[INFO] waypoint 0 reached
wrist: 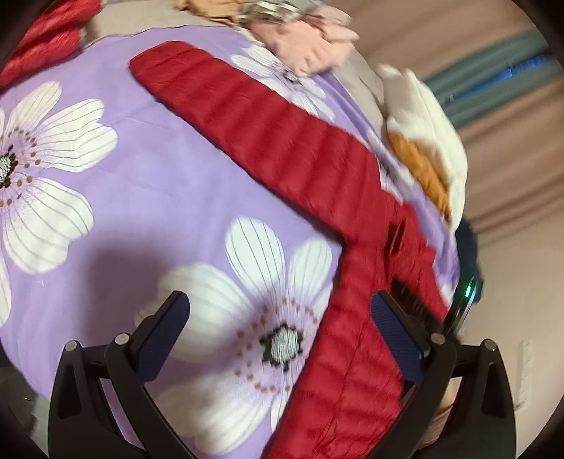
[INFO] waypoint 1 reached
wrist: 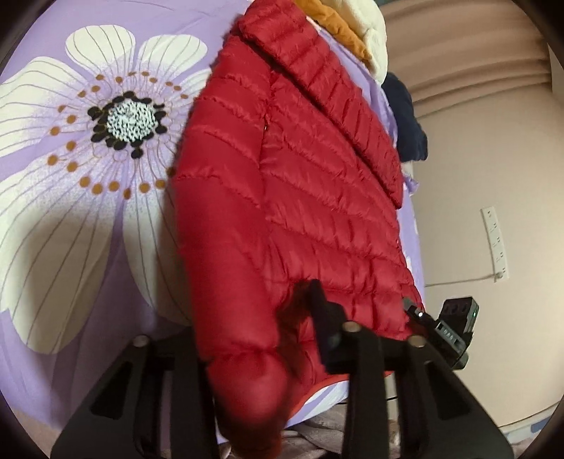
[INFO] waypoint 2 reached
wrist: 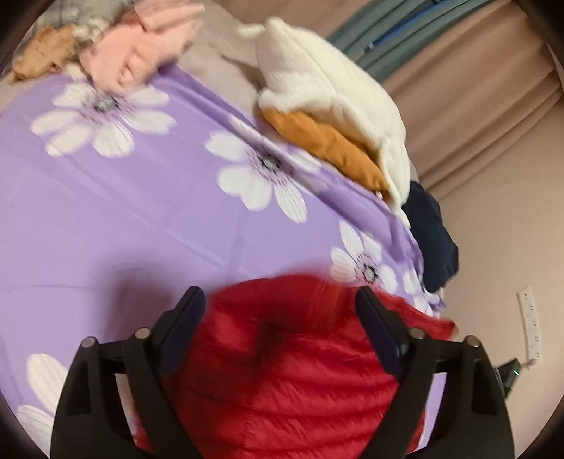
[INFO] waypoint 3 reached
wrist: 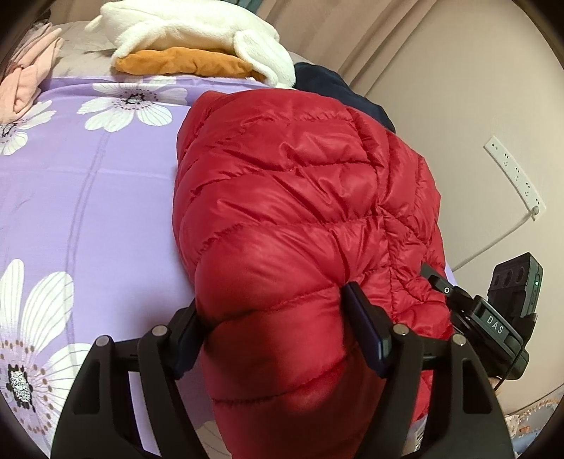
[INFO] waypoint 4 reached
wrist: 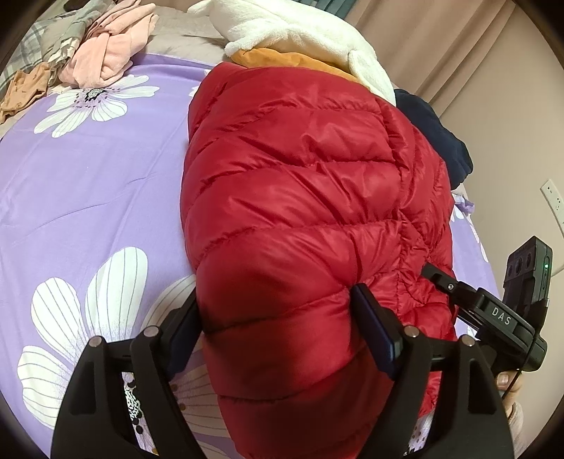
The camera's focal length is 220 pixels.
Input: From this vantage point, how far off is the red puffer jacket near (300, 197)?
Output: Roughly 9.3 cm
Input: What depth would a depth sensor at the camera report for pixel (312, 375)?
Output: Roughly 7.6 cm
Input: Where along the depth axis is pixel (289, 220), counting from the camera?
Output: Roughly 9.0 cm
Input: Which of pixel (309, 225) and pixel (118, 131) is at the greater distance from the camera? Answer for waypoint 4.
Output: Pixel (118, 131)
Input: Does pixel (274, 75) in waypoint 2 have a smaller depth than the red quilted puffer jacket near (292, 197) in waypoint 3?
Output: Nope
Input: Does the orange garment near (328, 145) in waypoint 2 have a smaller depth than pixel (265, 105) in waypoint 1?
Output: Nope
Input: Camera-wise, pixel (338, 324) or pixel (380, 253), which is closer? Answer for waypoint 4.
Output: Pixel (338, 324)
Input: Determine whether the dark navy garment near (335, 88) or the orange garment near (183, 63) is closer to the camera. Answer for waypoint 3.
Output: The orange garment
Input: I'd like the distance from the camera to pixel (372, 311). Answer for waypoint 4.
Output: Roughly 8.3 cm
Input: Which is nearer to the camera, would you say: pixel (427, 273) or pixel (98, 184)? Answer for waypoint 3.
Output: Pixel (427, 273)
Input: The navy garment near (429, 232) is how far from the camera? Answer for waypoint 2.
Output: Roughly 55.9 cm
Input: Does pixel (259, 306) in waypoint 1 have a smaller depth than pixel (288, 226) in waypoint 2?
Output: Yep
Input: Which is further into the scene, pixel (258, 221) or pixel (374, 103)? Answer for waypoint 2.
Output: Pixel (374, 103)
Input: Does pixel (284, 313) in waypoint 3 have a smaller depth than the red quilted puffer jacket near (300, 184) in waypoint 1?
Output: Yep
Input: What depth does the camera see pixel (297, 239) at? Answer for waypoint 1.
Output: Roughly 13.9 cm
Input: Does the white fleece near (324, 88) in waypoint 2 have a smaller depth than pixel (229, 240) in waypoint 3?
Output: Nope
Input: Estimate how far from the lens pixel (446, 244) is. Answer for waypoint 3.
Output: Roughly 90.7 cm
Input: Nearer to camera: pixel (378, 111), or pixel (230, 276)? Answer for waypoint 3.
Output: Pixel (230, 276)
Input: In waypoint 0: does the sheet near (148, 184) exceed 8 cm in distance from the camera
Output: Yep
